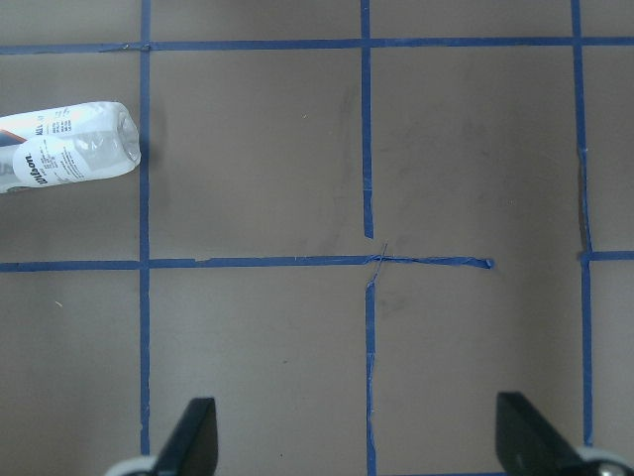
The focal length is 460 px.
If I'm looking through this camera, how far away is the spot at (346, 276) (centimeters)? 50.3 cm
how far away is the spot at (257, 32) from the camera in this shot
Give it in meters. 0.505 m
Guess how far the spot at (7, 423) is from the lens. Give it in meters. 0.496 m
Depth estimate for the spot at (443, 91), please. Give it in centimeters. 50.7 cm
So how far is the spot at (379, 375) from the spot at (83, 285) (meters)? 0.337 m
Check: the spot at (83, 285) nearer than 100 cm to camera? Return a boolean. True
